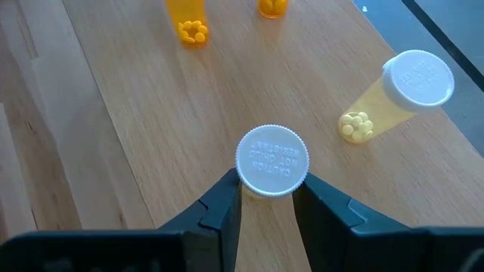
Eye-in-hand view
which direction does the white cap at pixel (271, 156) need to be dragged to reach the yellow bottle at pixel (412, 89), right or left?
Right
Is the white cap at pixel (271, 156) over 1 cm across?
Yes
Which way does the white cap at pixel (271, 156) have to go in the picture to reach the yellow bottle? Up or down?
Up
